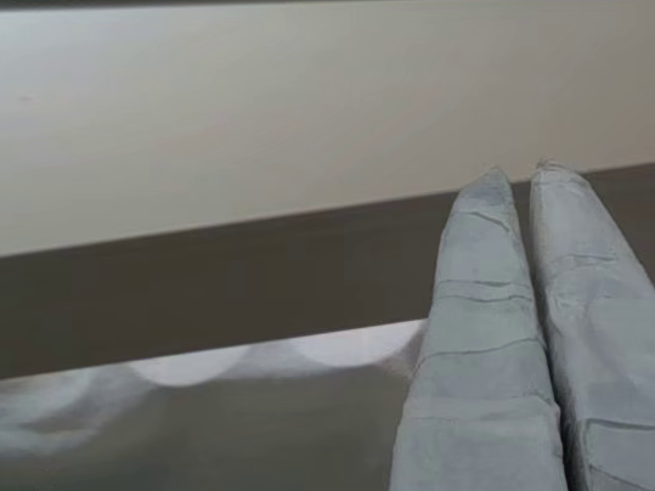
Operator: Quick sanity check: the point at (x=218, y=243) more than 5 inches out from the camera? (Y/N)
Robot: Y
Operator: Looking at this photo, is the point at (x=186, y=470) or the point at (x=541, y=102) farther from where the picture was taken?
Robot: Between the point at (x=186, y=470) and the point at (x=541, y=102), the one lying at greater depth is the point at (x=186, y=470).
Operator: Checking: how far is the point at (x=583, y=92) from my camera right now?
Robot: The estimated depth of the point at (x=583, y=92) from the camera is 12 inches.
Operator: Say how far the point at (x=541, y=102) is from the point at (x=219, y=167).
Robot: The distance separating the point at (x=541, y=102) and the point at (x=219, y=167) is roughly 5 inches.
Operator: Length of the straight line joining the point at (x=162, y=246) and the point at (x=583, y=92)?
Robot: The segment joining the point at (x=162, y=246) and the point at (x=583, y=92) has a length of 7 inches.
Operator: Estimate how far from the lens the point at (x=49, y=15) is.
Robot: The camera sees the point at (x=49, y=15) at a depth of 16 inches.
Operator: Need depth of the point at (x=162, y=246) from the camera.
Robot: The range from the camera to the point at (x=162, y=246) is 12 inches.
